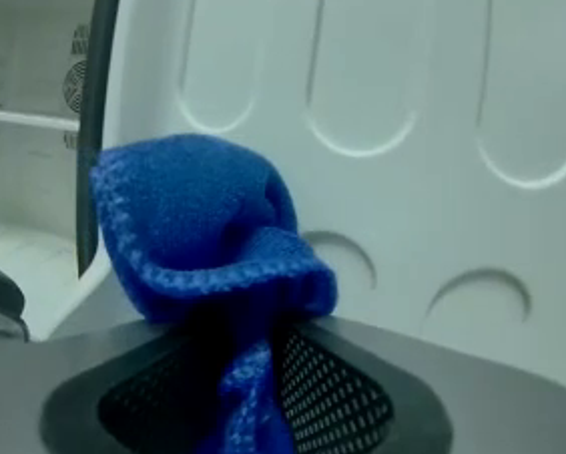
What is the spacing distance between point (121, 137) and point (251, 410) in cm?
11.9

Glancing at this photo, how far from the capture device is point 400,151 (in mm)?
101

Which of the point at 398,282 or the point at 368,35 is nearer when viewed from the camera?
the point at 368,35

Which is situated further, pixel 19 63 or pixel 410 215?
pixel 19 63

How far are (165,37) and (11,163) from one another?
1.685 ft

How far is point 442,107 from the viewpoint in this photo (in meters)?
0.09

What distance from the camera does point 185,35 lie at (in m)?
0.11

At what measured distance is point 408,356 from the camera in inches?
3.04

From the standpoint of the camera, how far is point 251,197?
0.329 ft

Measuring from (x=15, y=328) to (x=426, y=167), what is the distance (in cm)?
15.8

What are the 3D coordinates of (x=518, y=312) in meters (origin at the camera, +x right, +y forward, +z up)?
(0.089, 0.102, -0.036)

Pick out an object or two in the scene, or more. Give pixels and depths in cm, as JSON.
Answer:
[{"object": "cloth", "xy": [201, 225], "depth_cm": 9.1}]

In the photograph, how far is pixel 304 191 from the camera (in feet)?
0.38

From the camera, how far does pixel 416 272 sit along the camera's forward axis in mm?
111

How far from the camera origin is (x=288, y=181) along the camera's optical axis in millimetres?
117

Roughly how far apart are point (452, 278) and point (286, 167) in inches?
2.95

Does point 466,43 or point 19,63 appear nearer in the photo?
point 466,43

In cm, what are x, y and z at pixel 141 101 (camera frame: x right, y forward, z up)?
(-6.3, 11.7, 5.4)
